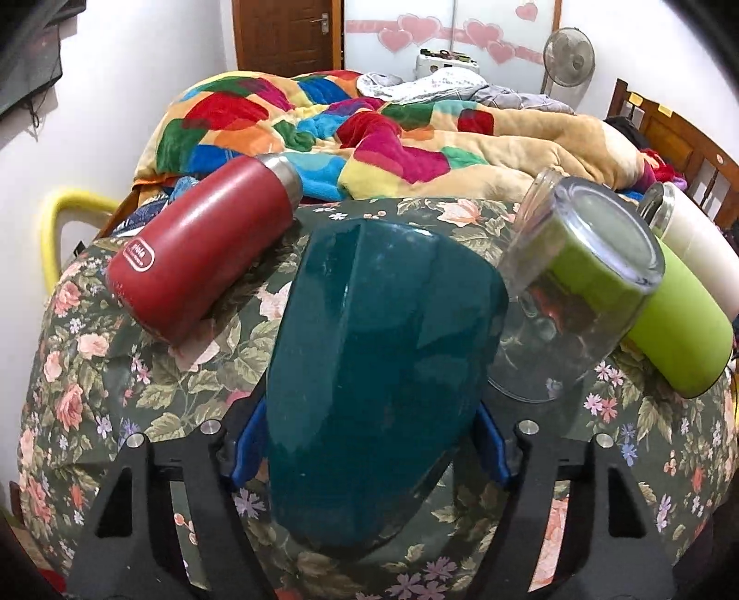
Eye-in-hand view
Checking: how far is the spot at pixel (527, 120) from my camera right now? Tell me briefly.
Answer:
It's roughly 45.8 centimeters from the lens.
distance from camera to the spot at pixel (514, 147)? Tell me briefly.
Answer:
Depth: 43.8 centimeters.
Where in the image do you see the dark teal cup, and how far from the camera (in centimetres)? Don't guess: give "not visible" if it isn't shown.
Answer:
(384, 360), 6.0 centimeters
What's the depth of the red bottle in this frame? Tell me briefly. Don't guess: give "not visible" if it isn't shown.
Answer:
It's 11.8 centimeters away.
